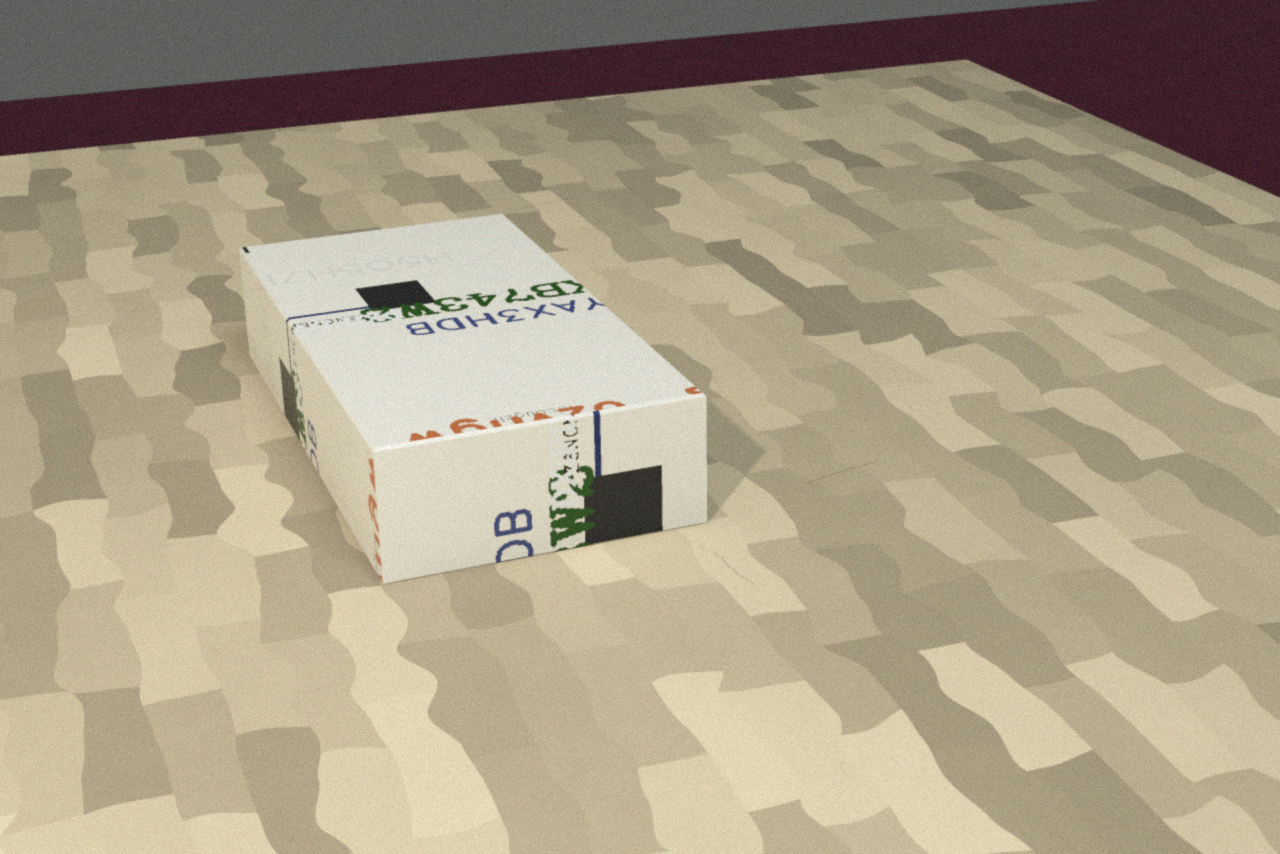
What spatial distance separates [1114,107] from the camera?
15.244 feet

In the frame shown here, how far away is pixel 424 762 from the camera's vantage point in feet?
1.365

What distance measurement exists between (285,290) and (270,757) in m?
0.198

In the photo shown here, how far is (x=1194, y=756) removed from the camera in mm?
414

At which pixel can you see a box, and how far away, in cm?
(470, 396), 50.4 cm

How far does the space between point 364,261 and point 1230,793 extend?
1.035 feet

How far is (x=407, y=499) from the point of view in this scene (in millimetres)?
482

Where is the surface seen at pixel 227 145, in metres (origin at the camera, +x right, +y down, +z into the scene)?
(-0.184, -0.125, 0.873)

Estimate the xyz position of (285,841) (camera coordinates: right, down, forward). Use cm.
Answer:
(-7.1, 8.3, 39.1)

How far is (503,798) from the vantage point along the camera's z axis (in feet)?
1.323

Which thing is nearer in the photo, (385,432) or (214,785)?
(214,785)

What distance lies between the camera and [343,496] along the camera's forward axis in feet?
1.705

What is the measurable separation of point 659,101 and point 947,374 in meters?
0.361

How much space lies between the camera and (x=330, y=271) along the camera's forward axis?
1.956 ft

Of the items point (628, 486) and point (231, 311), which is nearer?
point (628, 486)

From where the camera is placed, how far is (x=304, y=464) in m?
0.557

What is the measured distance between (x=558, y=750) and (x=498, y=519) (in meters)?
0.089

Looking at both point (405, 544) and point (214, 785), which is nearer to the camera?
point (214, 785)
